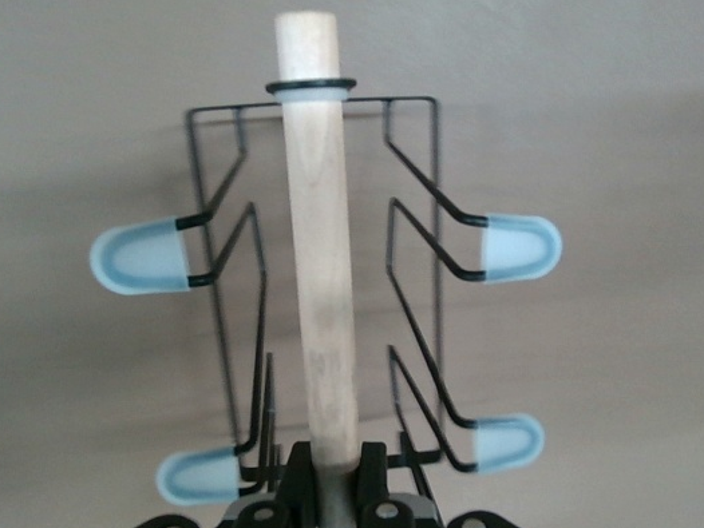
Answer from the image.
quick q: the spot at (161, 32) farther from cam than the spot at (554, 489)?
No.
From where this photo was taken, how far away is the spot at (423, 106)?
Roughly 347 mm.
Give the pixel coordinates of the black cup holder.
(436, 194)
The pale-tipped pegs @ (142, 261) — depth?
Roughly 143 mm.
